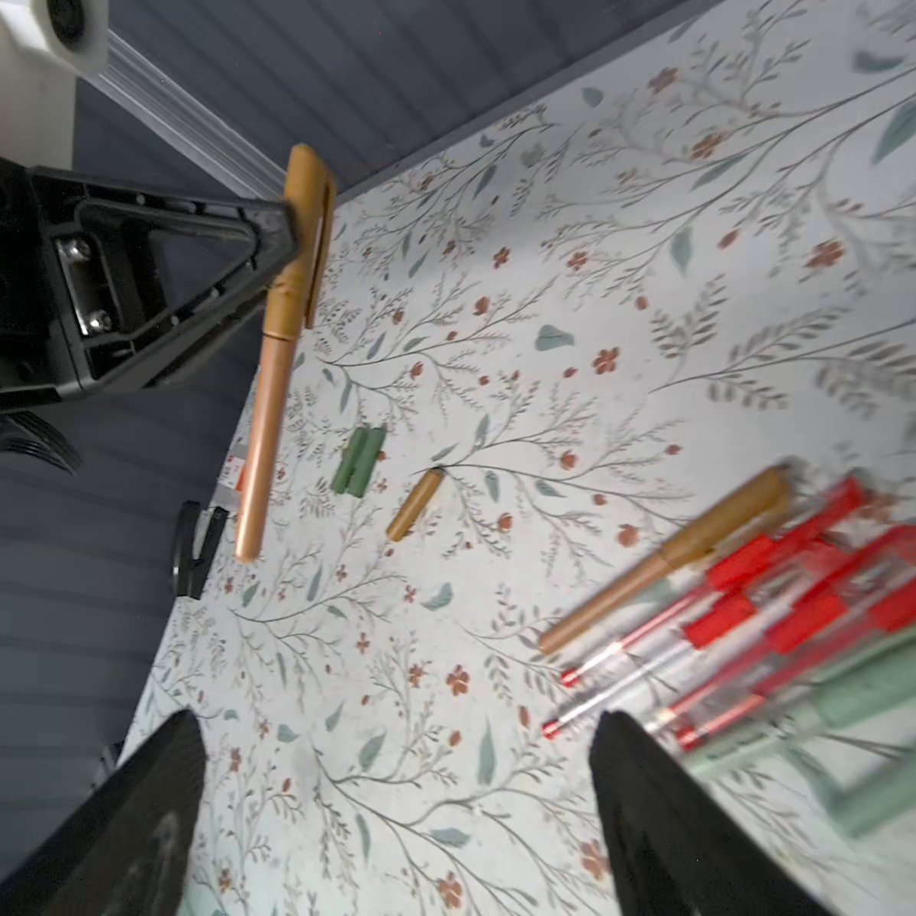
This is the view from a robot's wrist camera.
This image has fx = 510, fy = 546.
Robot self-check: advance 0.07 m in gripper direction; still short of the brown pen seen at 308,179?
yep

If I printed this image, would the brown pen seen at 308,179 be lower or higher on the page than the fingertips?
higher

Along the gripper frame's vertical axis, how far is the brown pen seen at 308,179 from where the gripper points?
up: 0.087 m

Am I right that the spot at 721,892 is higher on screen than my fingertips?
nope

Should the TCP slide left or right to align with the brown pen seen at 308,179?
left

